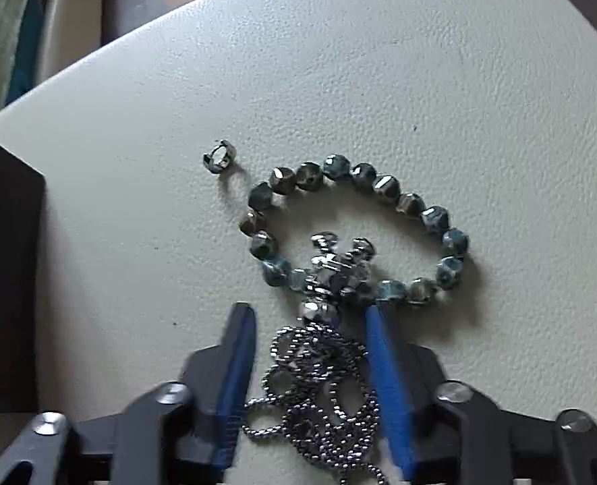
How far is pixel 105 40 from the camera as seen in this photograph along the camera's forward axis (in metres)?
0.860

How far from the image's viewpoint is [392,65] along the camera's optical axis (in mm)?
153

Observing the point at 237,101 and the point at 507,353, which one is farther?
the point at 237,101

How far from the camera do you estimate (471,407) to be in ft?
0.253

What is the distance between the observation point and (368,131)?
0.148 meters

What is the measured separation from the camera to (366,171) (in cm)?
13.8

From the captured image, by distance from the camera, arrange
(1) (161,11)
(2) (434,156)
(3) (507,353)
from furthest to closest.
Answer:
(1) (161,11)
(2) (434,156)
(3) (507,353)

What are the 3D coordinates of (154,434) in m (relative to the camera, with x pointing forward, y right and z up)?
(0.068, -0.026, -0.036)

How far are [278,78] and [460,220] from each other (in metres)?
0.093

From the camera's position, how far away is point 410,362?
0.313 feet

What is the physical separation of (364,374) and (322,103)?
0.101 metres

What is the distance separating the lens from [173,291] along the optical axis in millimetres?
149

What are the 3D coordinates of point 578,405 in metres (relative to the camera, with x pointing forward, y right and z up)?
(0.105, 0.089, -0.055)

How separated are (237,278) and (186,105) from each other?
8.2cm

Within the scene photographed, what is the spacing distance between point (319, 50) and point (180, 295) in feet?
0.375

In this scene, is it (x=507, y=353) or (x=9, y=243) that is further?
(x=9, y=243)

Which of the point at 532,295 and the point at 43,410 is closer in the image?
the point at 532,295

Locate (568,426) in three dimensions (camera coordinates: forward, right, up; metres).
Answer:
(0.069, 0.057, -0.041)

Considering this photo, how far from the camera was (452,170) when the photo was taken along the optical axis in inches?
5.39

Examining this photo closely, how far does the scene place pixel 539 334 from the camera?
11.5 centimetres

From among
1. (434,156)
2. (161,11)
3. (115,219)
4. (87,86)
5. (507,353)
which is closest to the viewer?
(507,353)

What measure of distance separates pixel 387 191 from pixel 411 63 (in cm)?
6.0

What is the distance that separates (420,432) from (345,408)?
0.168 ft
